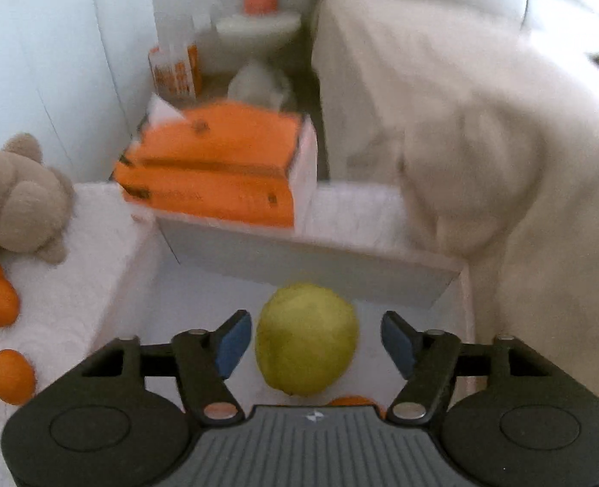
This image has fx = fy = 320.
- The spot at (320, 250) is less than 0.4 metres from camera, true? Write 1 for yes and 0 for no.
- 1
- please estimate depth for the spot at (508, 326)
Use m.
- 0.142 metres.
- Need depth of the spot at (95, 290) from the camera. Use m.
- 0.227 metres.
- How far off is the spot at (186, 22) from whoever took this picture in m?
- 1.157 metres.
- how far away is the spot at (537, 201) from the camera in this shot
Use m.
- 0.139 metres.
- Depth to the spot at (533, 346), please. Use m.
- 0.127 metres.
